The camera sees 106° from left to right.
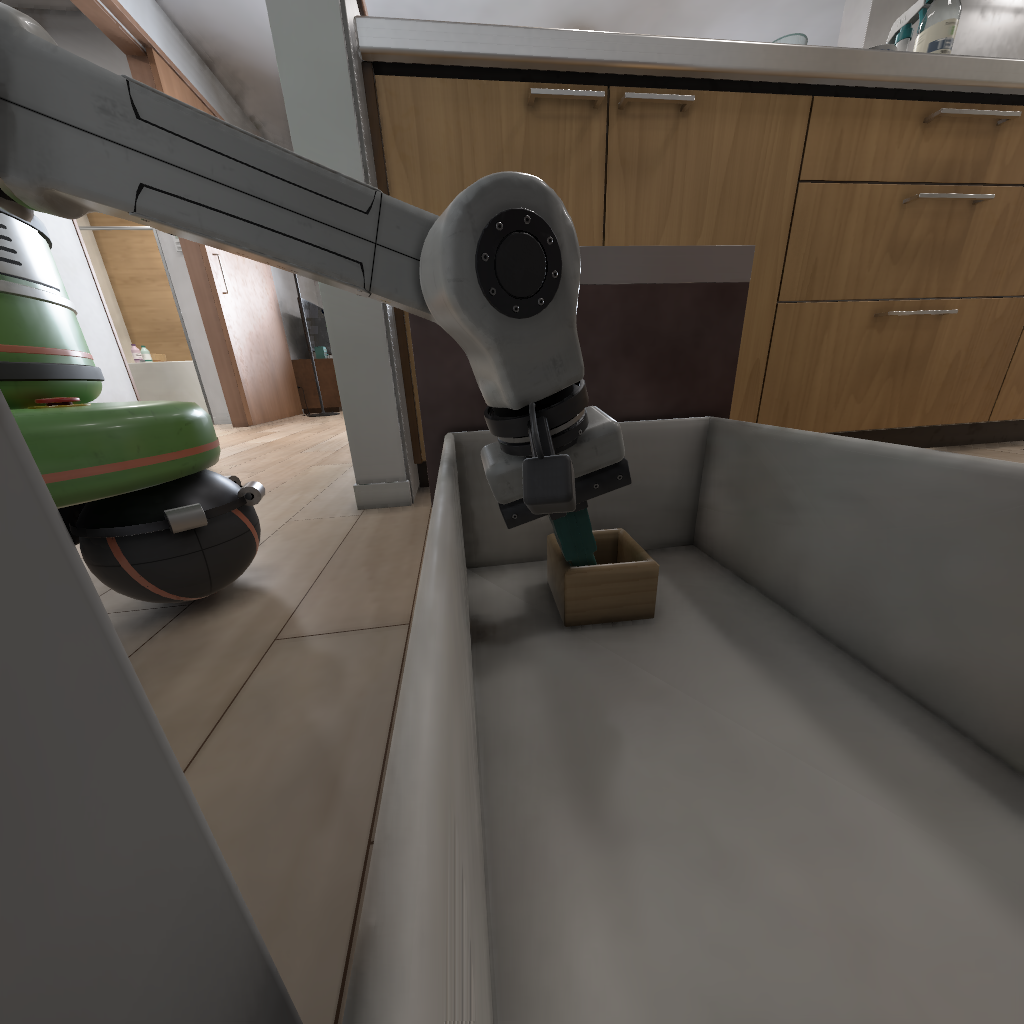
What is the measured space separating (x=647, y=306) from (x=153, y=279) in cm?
607.7

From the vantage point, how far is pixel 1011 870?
15.9cm

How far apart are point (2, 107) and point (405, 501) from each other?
2.365 feet

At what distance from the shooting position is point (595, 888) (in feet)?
0.521

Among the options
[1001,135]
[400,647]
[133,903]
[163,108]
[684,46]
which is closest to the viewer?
[133,903]

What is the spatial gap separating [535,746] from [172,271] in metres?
3.930

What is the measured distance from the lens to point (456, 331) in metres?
0.221

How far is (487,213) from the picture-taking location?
17.3 centimetres

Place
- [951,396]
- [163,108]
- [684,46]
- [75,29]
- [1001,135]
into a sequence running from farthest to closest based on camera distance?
[75,29], [951,396], [1001,135], [684,46], [163,108]

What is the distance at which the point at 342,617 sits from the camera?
0.467 meters

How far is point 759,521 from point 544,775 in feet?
0.961

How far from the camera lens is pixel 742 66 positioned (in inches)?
28.73

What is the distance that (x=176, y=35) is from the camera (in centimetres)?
235.3

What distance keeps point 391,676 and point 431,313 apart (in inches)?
12.68

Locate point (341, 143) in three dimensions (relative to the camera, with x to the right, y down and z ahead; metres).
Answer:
(-0.292, -0.631, 0.648)

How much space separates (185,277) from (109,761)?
12.918 ft

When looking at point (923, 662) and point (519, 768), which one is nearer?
point (519, 768)

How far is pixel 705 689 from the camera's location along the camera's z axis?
254 millimetres

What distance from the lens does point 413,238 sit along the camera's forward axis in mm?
228

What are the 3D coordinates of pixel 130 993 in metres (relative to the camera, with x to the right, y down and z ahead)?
(-0.024, 0.030, 0.023)

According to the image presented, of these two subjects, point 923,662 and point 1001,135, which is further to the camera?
point 1001,135

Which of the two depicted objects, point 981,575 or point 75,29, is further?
point 75,29

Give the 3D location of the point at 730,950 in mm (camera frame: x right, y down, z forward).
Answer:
(81, 163, 140)
